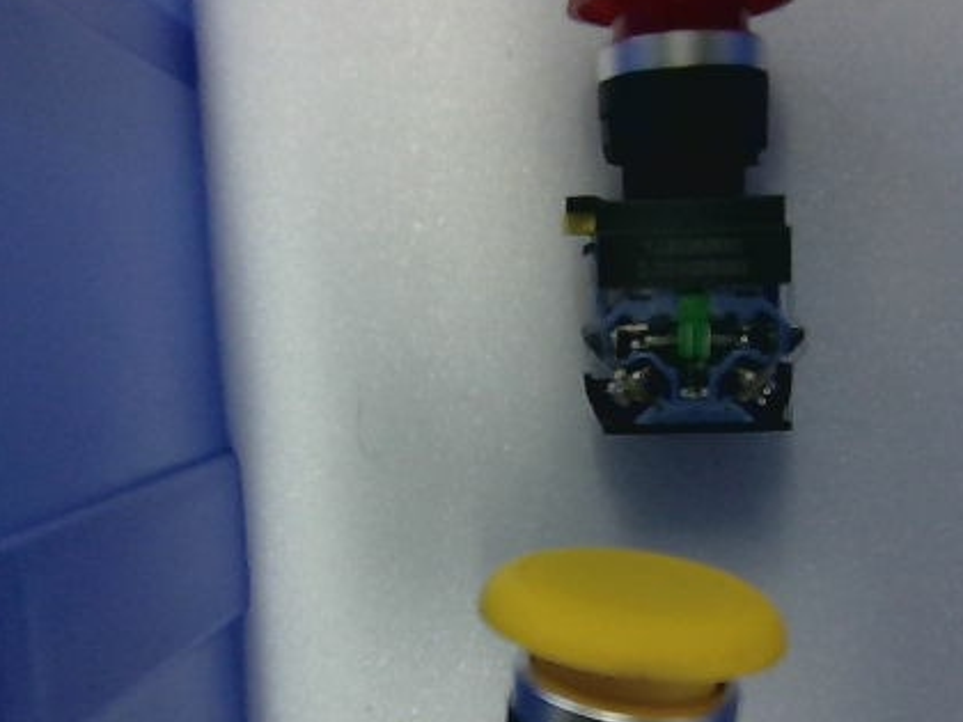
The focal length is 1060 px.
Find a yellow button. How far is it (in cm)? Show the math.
Pixel: (592, 610)
Edges: (482, 597), (785, 633)
Size in the image = sqrt((785 - 482)^2 + (633 - 597)^2) = 305 px
Actual size: about 4.4 cm
Depth = focal length * actual size / size in the image = 1060 * 4.4 / 305 = 15.3 cm
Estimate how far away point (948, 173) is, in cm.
20.3
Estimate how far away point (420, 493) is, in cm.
21.5
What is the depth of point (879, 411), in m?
0.208
